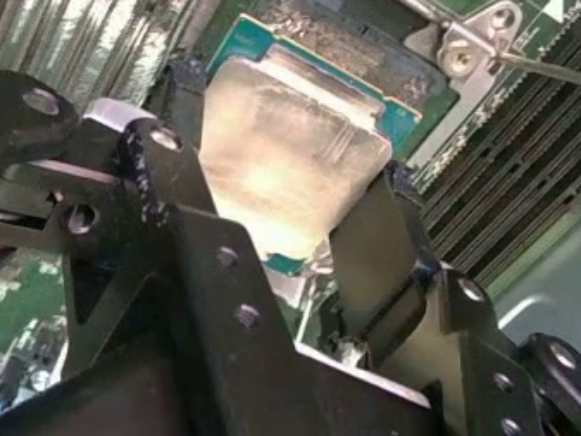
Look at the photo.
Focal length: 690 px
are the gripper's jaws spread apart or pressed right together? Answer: the jaws are spread apart, with a gap between them.
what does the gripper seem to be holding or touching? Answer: it seems to be holding a pale, shiny metal-topped cpu with a green edge between its jaws.
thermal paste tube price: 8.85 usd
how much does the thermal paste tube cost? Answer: the thermal paste tube costs 8.85 usd.
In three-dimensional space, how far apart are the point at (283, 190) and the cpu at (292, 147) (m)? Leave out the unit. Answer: 0.011
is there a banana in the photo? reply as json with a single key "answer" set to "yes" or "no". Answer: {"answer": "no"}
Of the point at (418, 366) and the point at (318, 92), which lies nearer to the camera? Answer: point at (418, 366)
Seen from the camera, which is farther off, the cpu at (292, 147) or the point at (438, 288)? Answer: cpu at (292, 147)
